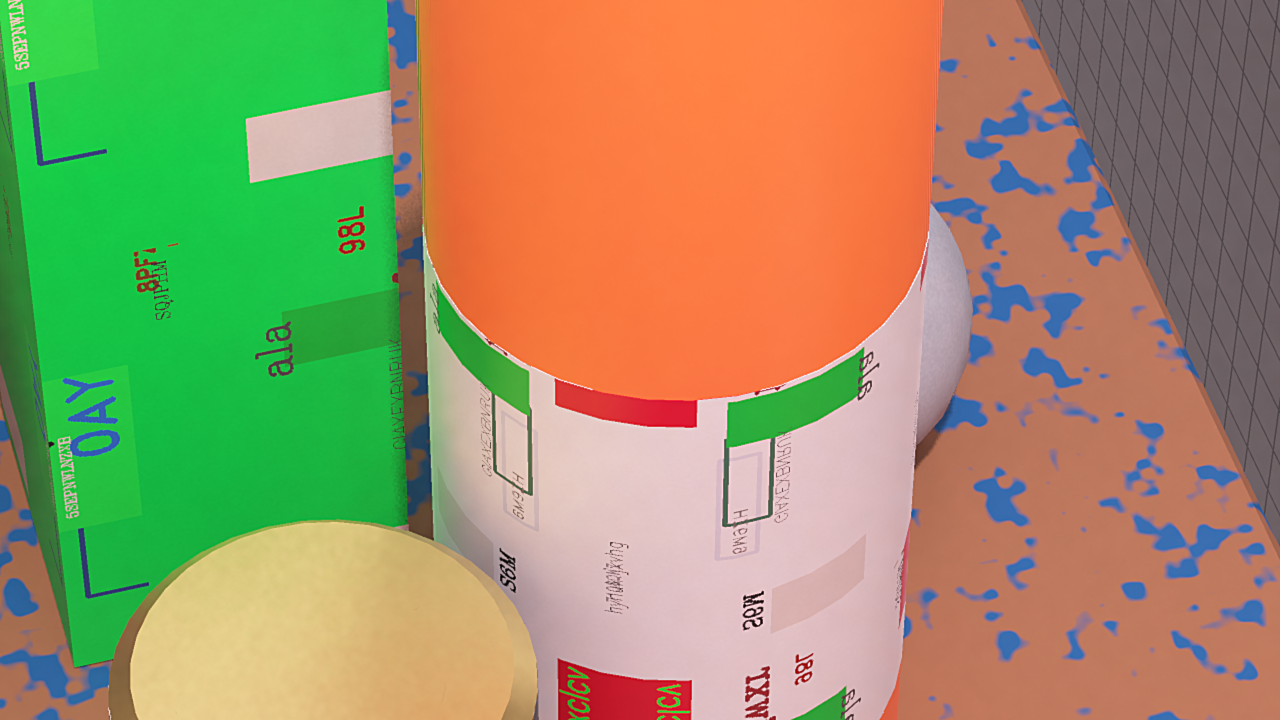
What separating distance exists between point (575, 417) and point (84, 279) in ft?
0.389

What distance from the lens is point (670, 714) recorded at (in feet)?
3.164

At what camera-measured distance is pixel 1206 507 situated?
3.582 ft

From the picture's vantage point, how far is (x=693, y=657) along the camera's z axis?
0.953 m

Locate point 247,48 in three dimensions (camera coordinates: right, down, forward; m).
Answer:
(-0.070, -0.055, 0.952)

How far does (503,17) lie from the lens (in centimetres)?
85.2

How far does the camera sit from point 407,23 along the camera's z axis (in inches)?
46.71

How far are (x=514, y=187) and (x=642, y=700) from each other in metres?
0.124

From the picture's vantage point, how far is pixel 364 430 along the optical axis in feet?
3.394

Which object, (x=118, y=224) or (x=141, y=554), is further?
(x=141, y=554)

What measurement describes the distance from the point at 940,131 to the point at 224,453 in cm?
21.0

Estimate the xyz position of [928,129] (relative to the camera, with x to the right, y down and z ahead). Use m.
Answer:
(0.048, -0.039, 0.898)

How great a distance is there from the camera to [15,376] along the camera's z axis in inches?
41.55

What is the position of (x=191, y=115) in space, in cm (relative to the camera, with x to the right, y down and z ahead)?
(-8.0, -4.4, 96.0)

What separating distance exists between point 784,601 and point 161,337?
134mm

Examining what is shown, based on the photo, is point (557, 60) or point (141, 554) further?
point (141, 554)

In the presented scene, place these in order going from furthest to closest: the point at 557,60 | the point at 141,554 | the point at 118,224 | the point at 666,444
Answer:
1. the point at 141,554
2. the point at 118,224
3. the point at 666,444
4. the point at 557,60

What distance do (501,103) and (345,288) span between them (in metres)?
0.145

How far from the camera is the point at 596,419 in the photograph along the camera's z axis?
0.909m

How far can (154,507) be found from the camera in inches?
40.69

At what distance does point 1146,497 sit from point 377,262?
0.604 feet

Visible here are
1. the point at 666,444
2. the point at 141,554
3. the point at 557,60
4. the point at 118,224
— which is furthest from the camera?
the point at 141,554
